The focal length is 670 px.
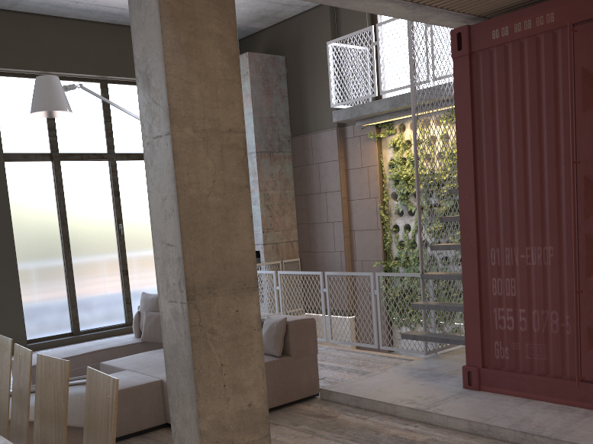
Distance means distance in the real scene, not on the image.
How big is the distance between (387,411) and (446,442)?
87cm

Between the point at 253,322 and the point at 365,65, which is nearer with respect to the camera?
the point at 253,322

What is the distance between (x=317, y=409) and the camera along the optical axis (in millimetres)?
5939

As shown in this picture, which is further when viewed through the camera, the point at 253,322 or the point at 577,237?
the point at 577,237

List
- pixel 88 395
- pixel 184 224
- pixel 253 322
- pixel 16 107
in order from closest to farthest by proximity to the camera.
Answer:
pixel 88 395
pixel 184 224
pixel 253 322
pixel 16 107

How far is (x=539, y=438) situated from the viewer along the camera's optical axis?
15.0 ft

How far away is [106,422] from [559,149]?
408 centimetres

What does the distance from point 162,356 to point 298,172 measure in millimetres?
5979

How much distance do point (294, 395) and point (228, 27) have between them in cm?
342

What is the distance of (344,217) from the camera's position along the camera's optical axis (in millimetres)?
11222

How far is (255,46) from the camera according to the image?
12679mm

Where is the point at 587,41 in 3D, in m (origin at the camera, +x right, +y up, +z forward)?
(2.07, 1.27, 5.03)

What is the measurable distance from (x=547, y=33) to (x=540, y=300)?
2.04 m

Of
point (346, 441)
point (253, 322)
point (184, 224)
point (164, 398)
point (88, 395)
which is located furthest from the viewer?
point (164, 398)

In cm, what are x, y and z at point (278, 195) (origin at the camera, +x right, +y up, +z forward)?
(-32, 45, 1183)

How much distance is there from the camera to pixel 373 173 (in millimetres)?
10812

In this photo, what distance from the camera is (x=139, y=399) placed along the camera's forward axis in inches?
217

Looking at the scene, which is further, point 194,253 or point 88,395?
point 194,253

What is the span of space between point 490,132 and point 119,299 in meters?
7.59

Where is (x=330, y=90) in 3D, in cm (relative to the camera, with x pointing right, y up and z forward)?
(50, 192, 1019)

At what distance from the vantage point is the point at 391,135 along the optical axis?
1066cm

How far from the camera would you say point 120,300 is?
11.3 m

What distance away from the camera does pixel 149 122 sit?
156 inches
